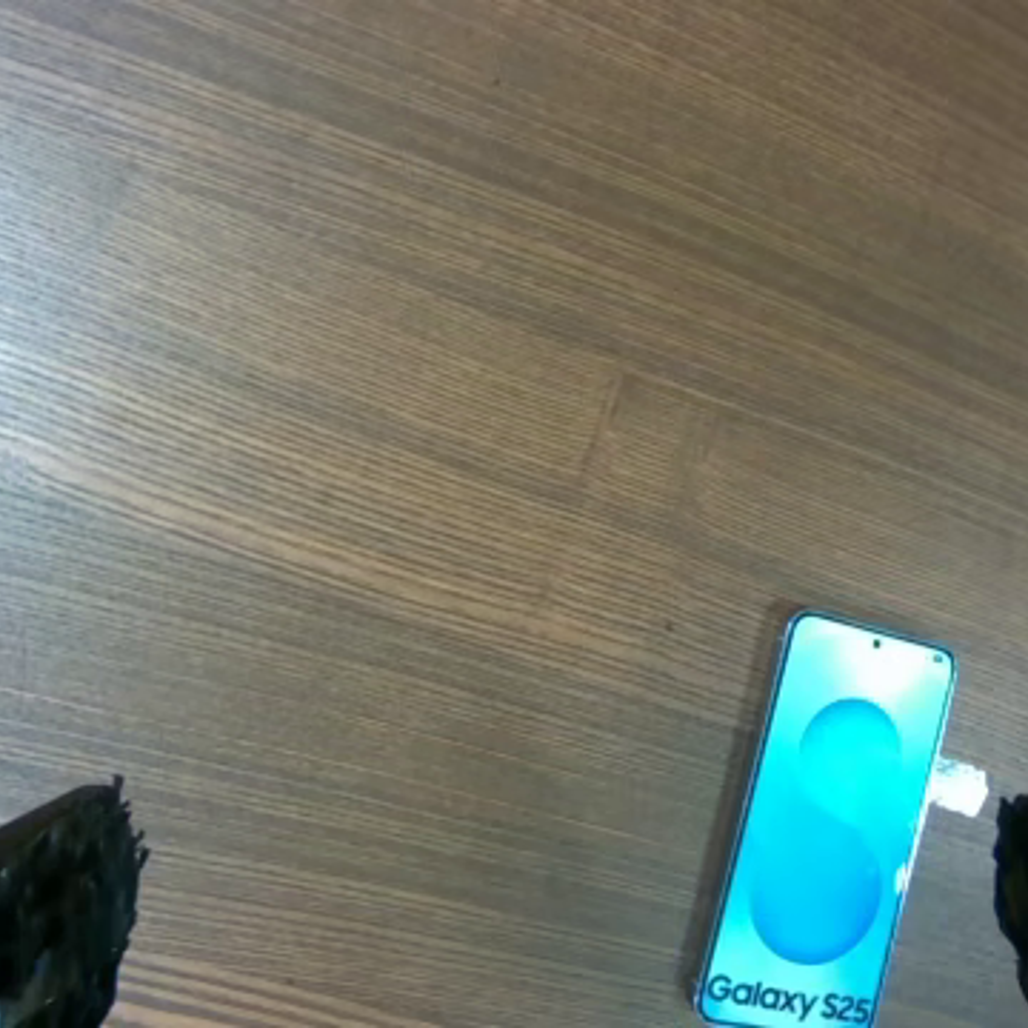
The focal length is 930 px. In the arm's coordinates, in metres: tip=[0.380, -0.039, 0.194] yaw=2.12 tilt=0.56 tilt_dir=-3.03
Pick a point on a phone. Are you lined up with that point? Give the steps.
Phone: at (826, 860)
Spot straight below the gripper: (410, 650)
Error right in the image ≈ 0.145 m
Error up in the image ≈ -0.075 m
Image right, in the arm's axes = (cos(yaw), sin(yaw)) = (cos(2.12), sin(2.12)) = (-0.522, 0.853)
Image up, in the arm's axes = (-sin(yaw), cos(yaw)) = (-0.853, -0.522)
Move = error right × image right + error up × image up = 0.145 × (-0.522, 0.853) + (-0.075) × (-0.853, -0.522) = (-0.012, 0.163) m
Target = tip + move = (0.380, -0.039) + (-0.012, 0.163) = (0.368, 0.124) m
Length of the move = √((-0.012)² + 0.163²) = 0.163 m
Lined up (within 0.02 m)? 0.163 ≥ 0.02, so no
